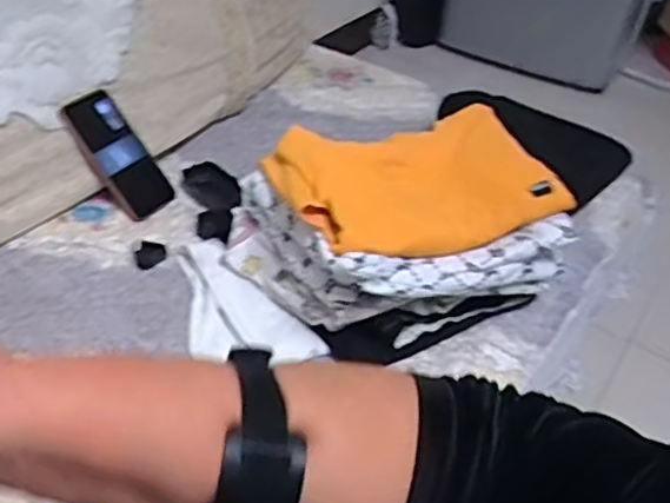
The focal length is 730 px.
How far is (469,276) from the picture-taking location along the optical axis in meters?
0.692

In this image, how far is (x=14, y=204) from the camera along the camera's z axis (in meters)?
0.820

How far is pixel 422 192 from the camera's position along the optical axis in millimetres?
733

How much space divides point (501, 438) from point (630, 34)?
148.5cm

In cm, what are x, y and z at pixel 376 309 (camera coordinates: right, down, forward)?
(3.9, 5.5, 69.5)

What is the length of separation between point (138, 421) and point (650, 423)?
1.428m

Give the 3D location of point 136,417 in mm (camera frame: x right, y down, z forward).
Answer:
(-78, 65, 287)

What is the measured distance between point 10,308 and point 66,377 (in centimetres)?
52.3

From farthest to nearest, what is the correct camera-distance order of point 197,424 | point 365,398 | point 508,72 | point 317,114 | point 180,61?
1. point 508,72
2. point 317,114
3. point 180,61
4. point 365,398
5. point 197,424

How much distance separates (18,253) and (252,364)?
22.39 inches

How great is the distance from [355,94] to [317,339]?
19.27 inches

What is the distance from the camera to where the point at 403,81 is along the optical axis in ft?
3.595

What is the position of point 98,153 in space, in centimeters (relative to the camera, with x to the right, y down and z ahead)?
(-27.7, -11.4, 86.0)

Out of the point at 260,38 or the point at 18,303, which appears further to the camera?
the point at 260,38

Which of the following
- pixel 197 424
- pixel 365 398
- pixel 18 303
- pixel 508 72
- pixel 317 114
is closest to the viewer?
pixel 197 424

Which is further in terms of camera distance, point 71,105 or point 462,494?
point 71,105

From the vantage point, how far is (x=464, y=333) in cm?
74.6

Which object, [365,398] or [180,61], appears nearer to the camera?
[365,398]

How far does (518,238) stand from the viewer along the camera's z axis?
0.707 m

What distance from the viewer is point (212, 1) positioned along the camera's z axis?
3.122 ft

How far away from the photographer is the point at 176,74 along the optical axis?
0.946 m

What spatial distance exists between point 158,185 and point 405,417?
644 mm

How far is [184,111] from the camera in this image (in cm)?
95.8
